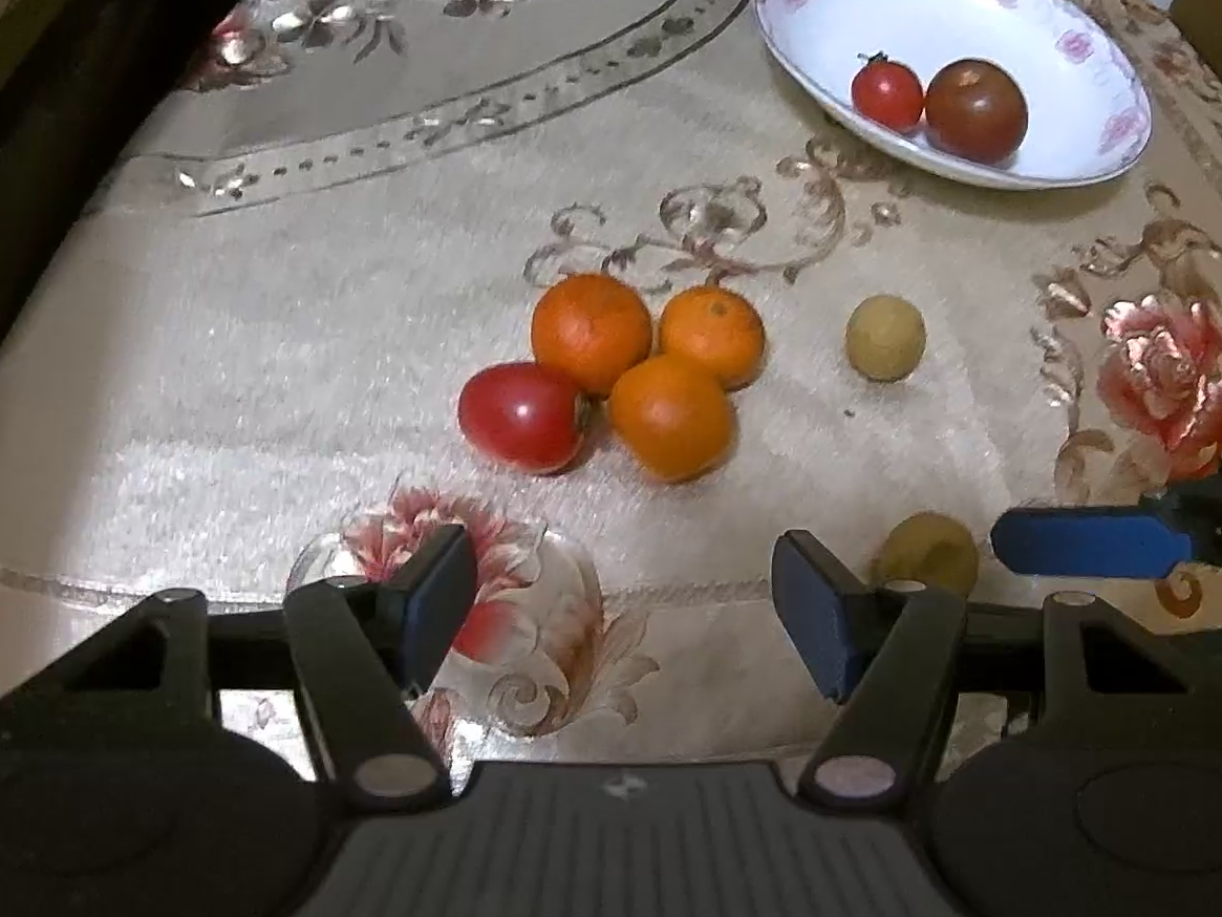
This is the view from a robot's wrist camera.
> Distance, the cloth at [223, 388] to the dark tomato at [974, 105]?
27.4 cm.
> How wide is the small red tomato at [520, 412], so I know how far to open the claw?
3.4 cm.
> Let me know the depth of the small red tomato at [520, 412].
19.6 cm.
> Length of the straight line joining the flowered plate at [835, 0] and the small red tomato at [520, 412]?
25.9 cm.
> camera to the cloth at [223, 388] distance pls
21.7 cm.
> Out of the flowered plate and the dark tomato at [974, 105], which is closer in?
The dark tomato.
